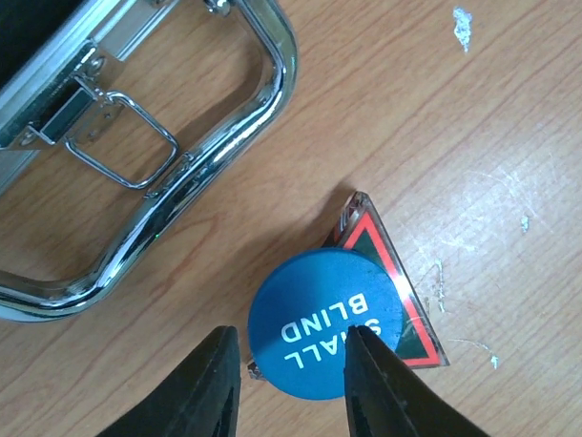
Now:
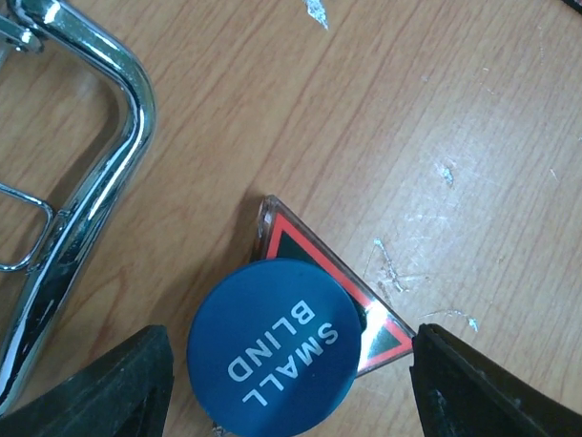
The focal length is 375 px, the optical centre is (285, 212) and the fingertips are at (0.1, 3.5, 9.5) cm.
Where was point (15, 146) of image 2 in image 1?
[163, 82]
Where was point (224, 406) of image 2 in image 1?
[268, 356]
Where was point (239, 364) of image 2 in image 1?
[292, 328]
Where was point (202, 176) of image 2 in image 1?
[308, 156]
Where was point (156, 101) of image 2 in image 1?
[295, 81]
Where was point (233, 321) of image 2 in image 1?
[299, 291]
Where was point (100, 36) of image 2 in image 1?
[276, 13]
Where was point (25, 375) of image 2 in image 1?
[119, 277]
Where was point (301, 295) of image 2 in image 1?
[361, 289]
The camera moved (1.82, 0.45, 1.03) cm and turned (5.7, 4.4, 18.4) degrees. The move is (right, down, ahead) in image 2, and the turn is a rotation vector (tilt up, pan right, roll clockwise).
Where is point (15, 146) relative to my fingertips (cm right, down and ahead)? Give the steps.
In image 1: (163, 82)
Lens distortion: small
With the camera's turn undone = (163, 82) rotated by (-5.7, -4.4, -18.4) degrees = (104, 168)
Parallax in x = 104 − 15 = 89 px
Pixels from centre = 104 − 285 = -181 px
Depth = (focal length × move right − pixels from centre × move ahead) ÷ parallax = (375 × 1.82 − (-181) × 1.03) ÷ 89 = (682.5 − (-186.43)) ÷ 89 = 868.93 ÷ 89 = 9.8 cm
Right of the camera = (x − centre x) × depth ÷ focal length = (15 − 285) × 9.8 ÷ 375 = -7.1 cm
Down from the camera = (y − centre y) × depth ÷ focal length = (146 − 212) × 9.8 ÷ 375 = -1.7 cm
Offset = (right, down, depth) − fingertips = (-7.1, -1.7, 9.8) − (0.1, 3.5, 9.5) = (-7.2, -5.2, 0.3) cm
Between the fingers? no
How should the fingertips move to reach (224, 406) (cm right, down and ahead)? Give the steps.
In image 1: (268, 356)
Lens distortion: small
With the camera's turn undone = (268, 356) rotated by (-5.7, -4.4, -18.4) degrees = (293, 403)
Parallax in x = 293 − 224 = 69 px
Pixels from centre = 293 − 285 = 8 px
Depth = (focal length × move right − pixels from centre × move ahead) ÷ parallax = (375 × 1.82 − 8 × 1.03) ÷ 69 = (682.5 − 8.24) ÷ 69 = 674.26 ÷ 69 = 9.8 cm
Right of the camera = (x − centre x) × depth ÷ focal length = (224 − 285) × 9.8 ÷ 375 = -1.6 cm
Down from the camera = (y − centre y) × depth ÷ focal length = (406 − 212) × 9.8 ÷ 375 = 5.1 cm
Offset = (right, down, depth) − fingertips = (-1.6, 5.1, 9.8) − (0.1, 3.5, 9.5) = (-1.7, 1.6, 0.3) cm
Between the fingers? maybe
